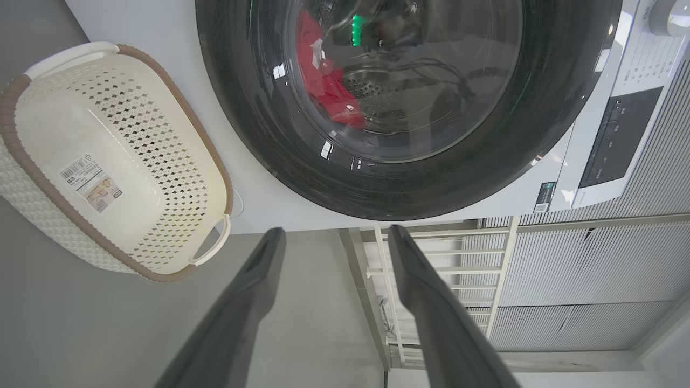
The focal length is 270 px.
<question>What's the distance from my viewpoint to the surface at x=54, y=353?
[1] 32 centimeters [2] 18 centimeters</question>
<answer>1</answer>
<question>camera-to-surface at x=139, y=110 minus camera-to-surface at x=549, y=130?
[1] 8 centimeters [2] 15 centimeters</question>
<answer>1</answer>
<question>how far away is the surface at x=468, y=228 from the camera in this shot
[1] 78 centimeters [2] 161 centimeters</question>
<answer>2</answer>
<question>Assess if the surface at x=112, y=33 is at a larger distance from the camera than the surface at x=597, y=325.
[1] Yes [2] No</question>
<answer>2</answer>
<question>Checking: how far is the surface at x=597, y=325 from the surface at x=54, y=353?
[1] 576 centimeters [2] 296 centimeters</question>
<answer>2</answer>
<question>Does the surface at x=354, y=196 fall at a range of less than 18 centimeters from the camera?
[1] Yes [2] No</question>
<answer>2</answer>
